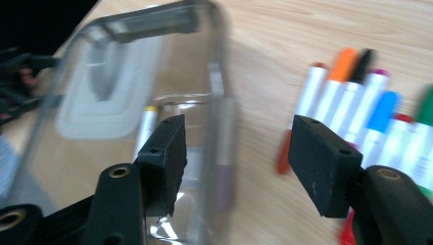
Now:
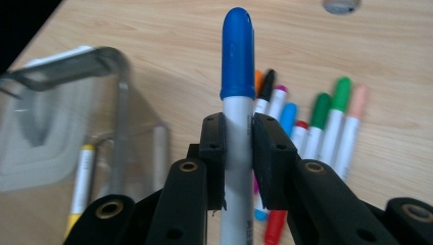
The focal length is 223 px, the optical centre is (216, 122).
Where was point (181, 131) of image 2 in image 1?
[251, 106]
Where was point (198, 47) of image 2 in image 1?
[278, 16]
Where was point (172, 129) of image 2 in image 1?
[239, 102]
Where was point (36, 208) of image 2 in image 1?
[98, 160]
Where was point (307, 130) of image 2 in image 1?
[412, 126]
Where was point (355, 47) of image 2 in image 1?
out of view
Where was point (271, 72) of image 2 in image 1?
[368, 53]
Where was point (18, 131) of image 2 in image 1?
[86, 84]
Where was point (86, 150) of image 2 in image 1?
[149, 111]
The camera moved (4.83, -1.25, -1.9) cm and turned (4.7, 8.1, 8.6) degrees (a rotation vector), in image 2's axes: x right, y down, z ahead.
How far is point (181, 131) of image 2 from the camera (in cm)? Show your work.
Match in image 1: (251, 106)
Lens distortion: small
With the camera's turn undone = (251, 106) rotated by (-4.7, -8.1, -8.6) degrees = (218, 122)
Parallax in x = 218 - 181 = 37 px
Pixels from centre = 218 - 216 = 2 px
Depth = (focal length · move right - pixels from centre · move ahead) / parallax = (223 · 4.83 - 2 · (-1.9)) / 37 = (1077.09 - (-3.8)) / 37 = 1080.89 / 37 = 29.2 cm
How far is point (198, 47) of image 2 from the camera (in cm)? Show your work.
Match in image 1: (278, 16)
Lens distortion: small
With the camera's turn undone = (278, 16) rotated by (-4.7, -8.1, -8.6) degrees = (230, 35)
Parallax in x = 230 - 198 = 32 px
Pixels from centre = 230 - 216 = 14 px
Depth = (focal length · move right - pixels from centre · move ahead) / parallax = (223 · 4.83 - 14 · (-1.9)) / 32 = (1077.09 - (-26.6)) / 32 = 1103.69 / 32 = 34.5 cm
